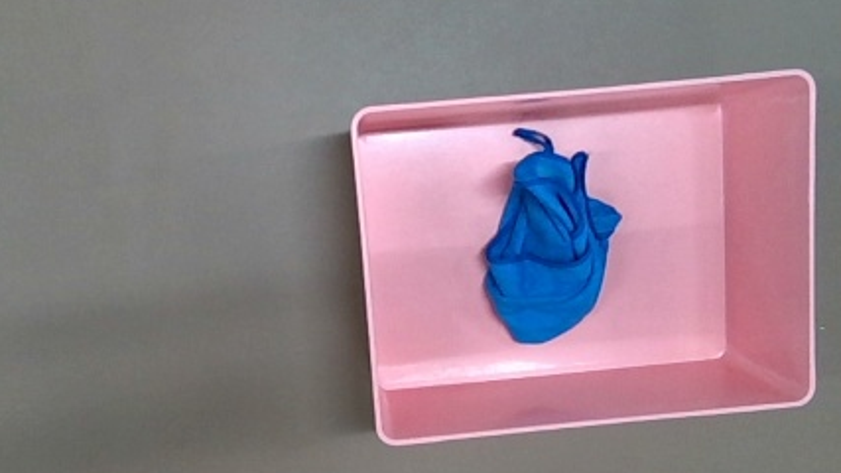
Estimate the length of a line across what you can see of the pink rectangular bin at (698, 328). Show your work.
Physical size ≈ 33.3 cm
Opposite edges: (365, 277), (813, 238)
Apparent size = √((813 − 365)² + (277 − 238)²) = 450 px
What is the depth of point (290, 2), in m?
0.603
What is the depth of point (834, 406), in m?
0.657
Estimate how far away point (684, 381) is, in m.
0.613
